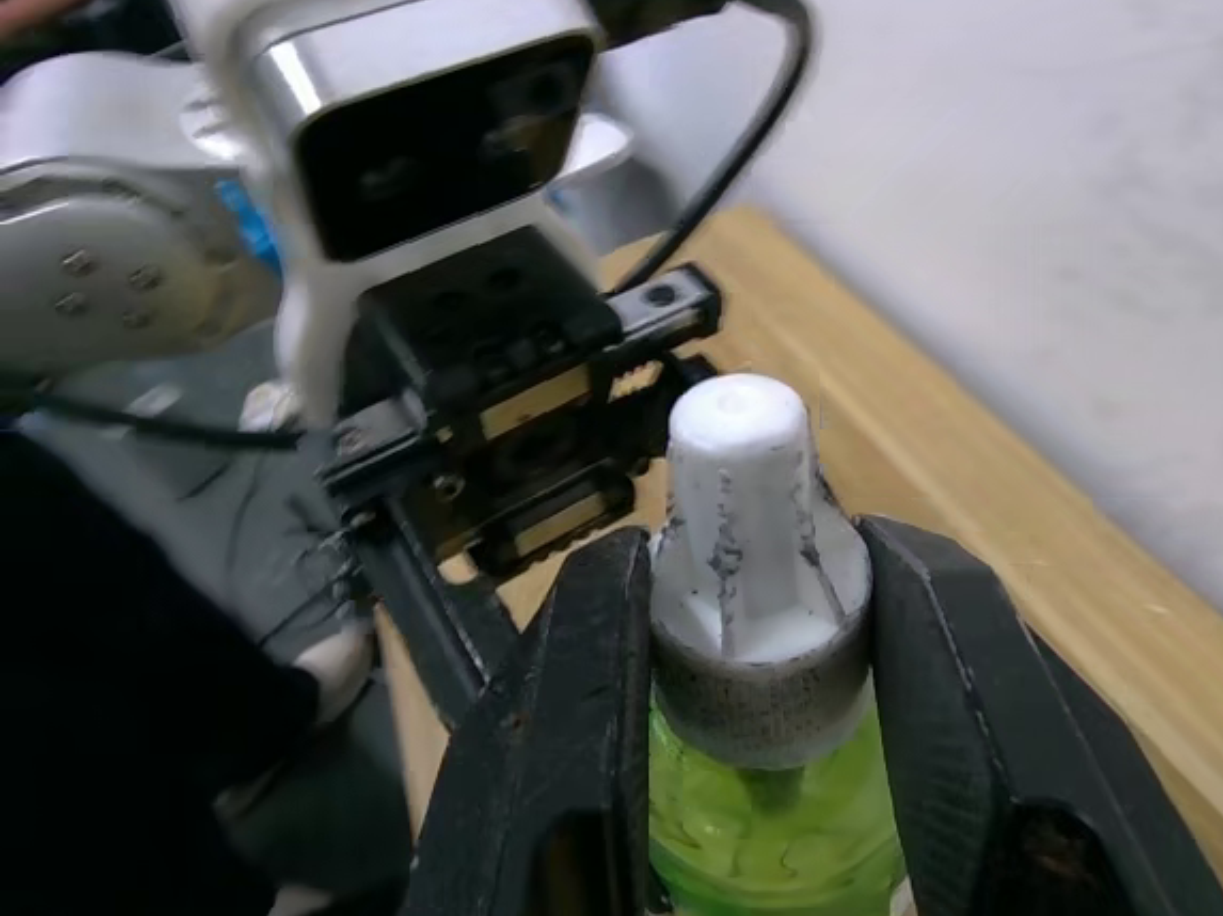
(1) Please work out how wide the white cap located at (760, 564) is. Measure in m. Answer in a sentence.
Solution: Width-wise, the white cap located at (760, 564) comes in at 0.023 meters.
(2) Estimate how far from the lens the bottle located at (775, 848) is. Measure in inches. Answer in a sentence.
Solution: In this image, the depth of the bottle located at (775, 848) is roughly 3.9 inches.
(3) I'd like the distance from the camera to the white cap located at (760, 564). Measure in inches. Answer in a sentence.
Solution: The white cap located at (760, 564) sits 3.3 inches from the camera.
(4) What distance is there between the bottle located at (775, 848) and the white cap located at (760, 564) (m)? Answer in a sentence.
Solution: distance from the bottle located at (775, 848) to the white cap located at (760, 564) is roughly 0.038 meters
